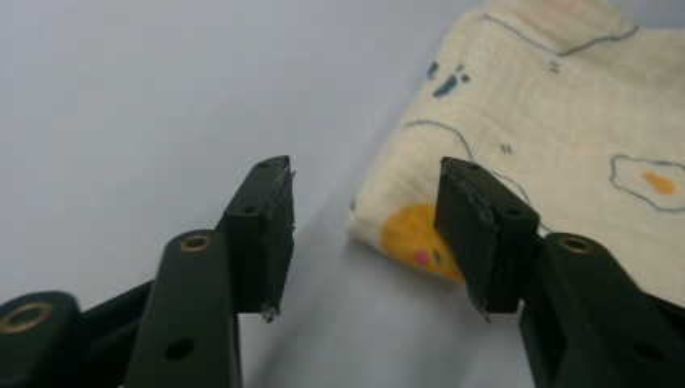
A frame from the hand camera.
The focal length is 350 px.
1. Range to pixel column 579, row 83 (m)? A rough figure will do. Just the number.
0.16
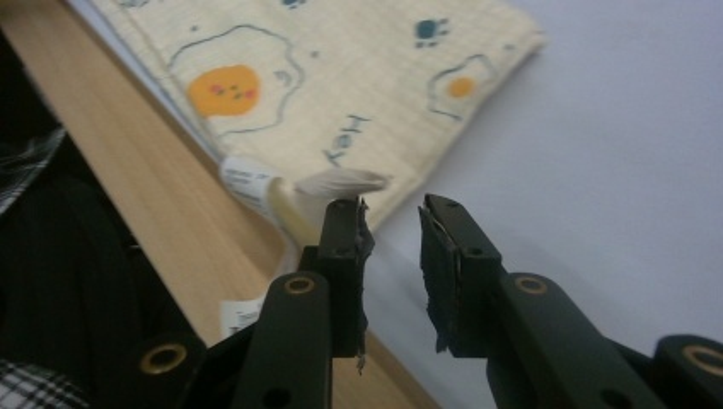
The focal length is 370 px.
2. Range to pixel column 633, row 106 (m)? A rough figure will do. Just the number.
0.16
